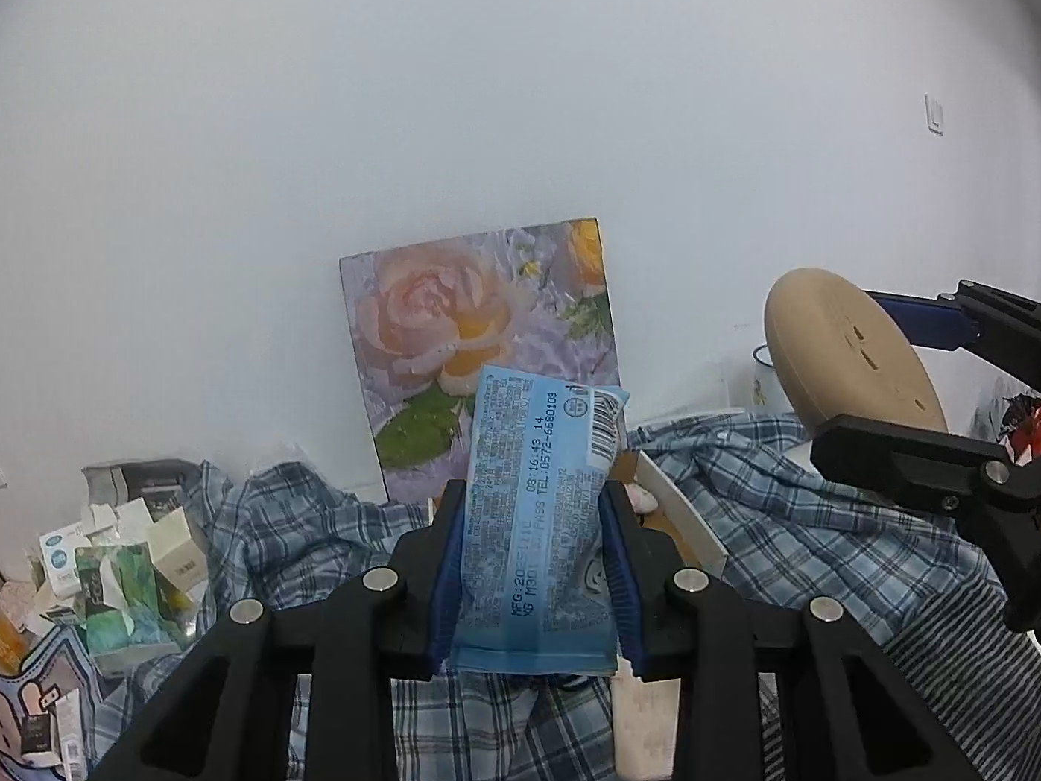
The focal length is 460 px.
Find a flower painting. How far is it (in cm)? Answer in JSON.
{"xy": [520, 296], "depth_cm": 51.0}
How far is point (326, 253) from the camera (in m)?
0.472
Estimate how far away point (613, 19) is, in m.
0.456
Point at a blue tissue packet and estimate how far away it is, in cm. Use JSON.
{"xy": [536, 612], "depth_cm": 9.2}
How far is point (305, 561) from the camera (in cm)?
41.3
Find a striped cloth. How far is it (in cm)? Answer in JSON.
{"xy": [495, 753], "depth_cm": 23.1}
